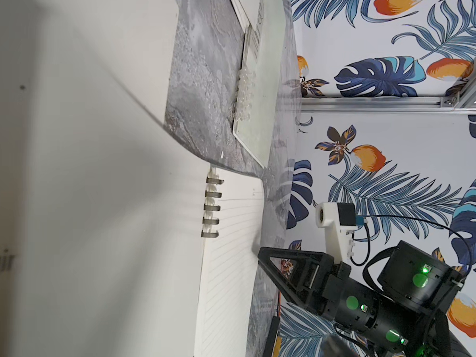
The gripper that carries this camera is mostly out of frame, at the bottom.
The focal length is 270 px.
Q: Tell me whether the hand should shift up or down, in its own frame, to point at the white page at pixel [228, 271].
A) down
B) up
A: A
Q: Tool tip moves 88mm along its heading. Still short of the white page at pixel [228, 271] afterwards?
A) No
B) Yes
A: B
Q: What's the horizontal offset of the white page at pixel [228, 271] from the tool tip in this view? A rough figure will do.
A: left 4mm
